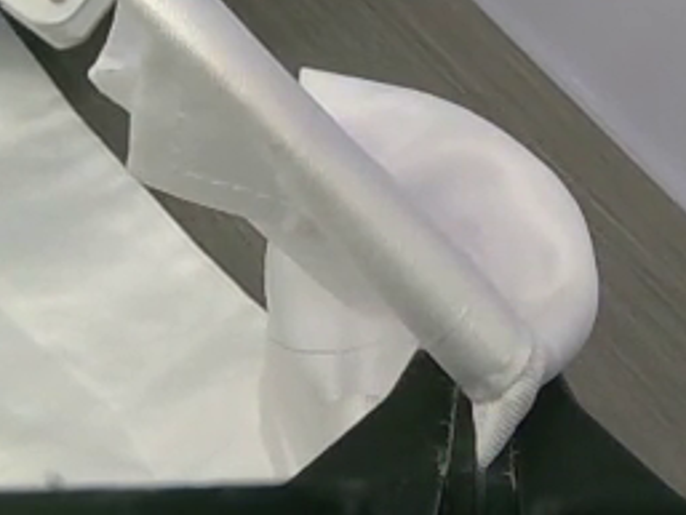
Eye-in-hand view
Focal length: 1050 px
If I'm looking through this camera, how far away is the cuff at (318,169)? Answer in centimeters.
About 10.6 cm.
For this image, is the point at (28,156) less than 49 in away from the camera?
Yes.
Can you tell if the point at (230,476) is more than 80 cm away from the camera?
No.
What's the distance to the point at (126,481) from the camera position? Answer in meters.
Around 0.474 m.
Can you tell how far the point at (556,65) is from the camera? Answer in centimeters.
That's 60.6 cm.
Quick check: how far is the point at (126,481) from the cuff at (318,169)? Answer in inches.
Best guess: 15.5 in.
